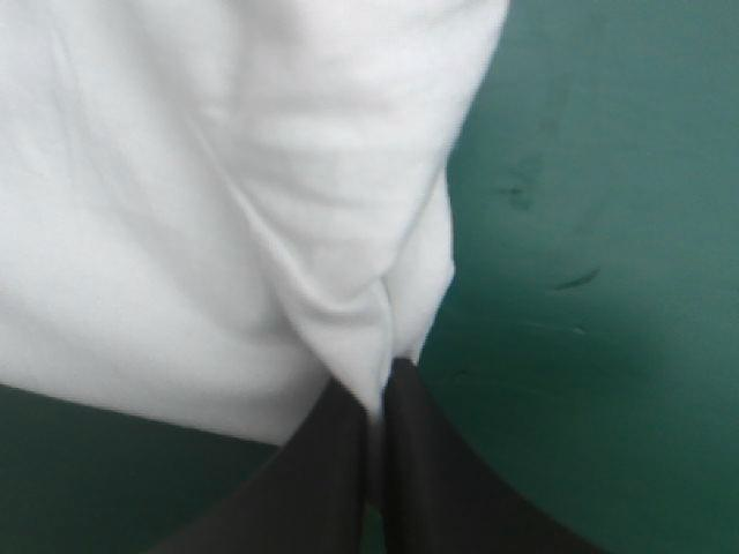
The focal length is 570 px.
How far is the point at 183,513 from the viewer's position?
134 mm

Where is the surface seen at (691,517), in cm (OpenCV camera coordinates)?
(6.9, 5.7, 12.3)

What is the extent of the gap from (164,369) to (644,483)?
0.342 ft

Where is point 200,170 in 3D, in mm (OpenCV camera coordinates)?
(-32, -15, 110)

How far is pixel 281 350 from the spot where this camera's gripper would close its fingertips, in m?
0.023

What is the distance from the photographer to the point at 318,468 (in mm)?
78

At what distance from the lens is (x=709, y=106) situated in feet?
0.348

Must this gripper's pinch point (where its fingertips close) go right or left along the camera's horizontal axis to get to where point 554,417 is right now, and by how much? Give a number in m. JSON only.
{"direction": "right", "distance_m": 0.038}

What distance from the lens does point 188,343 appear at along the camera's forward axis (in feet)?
0.390

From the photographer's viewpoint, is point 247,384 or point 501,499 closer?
point 501,499

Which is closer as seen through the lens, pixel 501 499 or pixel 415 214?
pixel 501 499

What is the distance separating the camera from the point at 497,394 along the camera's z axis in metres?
0.121

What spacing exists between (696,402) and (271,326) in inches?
3.48

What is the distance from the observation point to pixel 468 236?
0.114m

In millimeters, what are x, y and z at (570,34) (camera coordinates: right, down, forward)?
(37, -40, 105)

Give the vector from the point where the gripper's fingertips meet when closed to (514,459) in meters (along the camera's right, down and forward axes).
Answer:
(0.030, 0.013, 0.001)

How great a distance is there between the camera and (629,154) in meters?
0.109

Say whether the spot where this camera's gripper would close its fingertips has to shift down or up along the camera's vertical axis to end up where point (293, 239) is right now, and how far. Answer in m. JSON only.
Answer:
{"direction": "up", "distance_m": 0.034}

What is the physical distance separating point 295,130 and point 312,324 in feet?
0.119

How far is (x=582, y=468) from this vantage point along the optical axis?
123mm

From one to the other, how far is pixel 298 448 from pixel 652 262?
0.077 metres

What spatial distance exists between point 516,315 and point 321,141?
0.053 meters

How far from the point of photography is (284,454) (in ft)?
0.269
